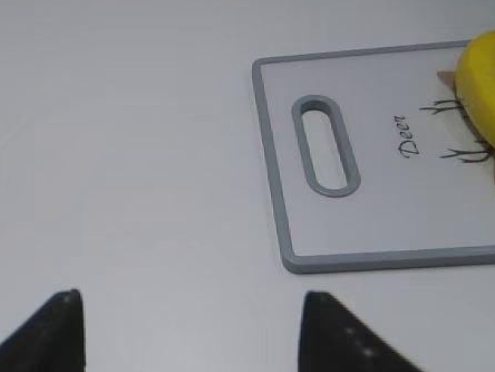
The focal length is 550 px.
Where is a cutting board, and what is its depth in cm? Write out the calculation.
Location: (418, 194)
Opposite edges: (268, 169), (491, 151)
Size in the image = √((491 - 268)² + (169 - 151)²) = 224 px
True size ≈ 16.9 cm
Depth = focal length · true size / size in the image = 550 · 16.9 / 224 = 41.5 cm
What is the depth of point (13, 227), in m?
0.42
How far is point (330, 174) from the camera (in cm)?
42.3
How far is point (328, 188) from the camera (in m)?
0.41
